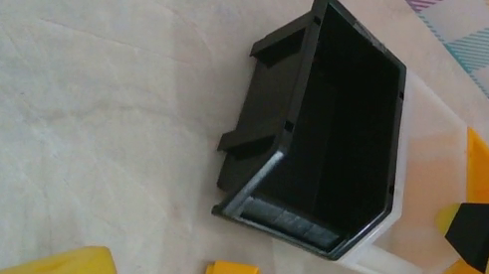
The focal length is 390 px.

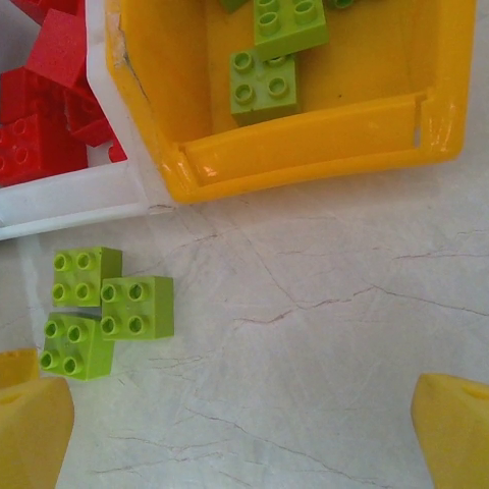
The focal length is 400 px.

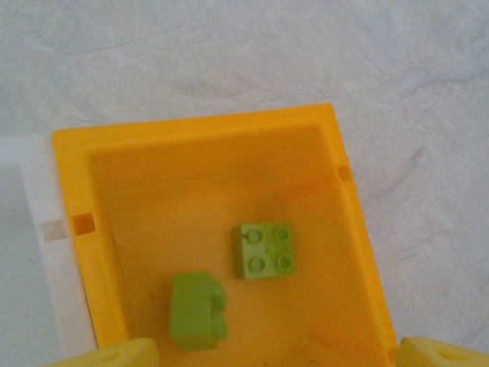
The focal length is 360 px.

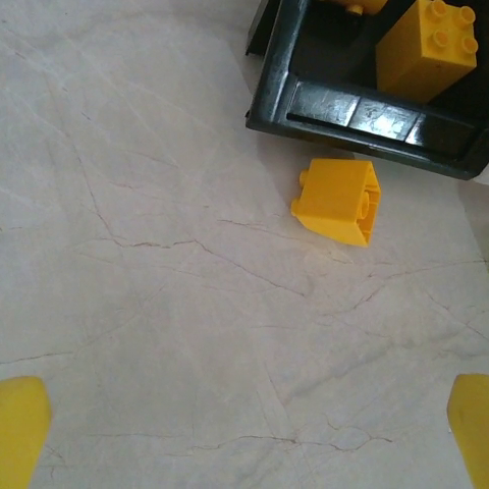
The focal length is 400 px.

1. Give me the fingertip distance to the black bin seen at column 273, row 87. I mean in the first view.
The black bin seen at column 273, row 87 is located 0.194m from the end effector's fingertips.
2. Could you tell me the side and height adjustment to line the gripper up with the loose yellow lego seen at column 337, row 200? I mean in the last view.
In the wrist camera view, aligning the jaws with the loose yellow lego seen at column 337, row 200 takes a move of 0.042m to the right and 0.011m up.
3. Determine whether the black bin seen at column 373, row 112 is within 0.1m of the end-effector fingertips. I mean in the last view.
no
